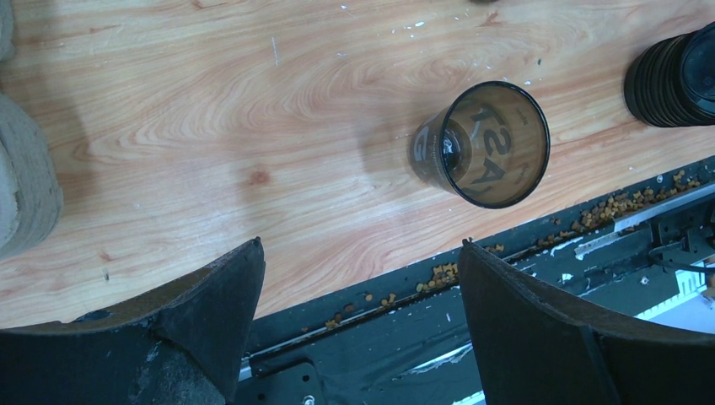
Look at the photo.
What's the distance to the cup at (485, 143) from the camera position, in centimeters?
Depth: 31.9 cm.
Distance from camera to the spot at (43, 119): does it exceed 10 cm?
yes
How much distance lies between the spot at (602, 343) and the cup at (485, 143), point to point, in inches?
Around 10.9 in.
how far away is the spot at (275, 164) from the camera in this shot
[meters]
0.306 m, roughly.
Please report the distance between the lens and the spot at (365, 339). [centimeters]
34.1 cm from the camera.
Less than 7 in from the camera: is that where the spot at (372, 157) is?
no
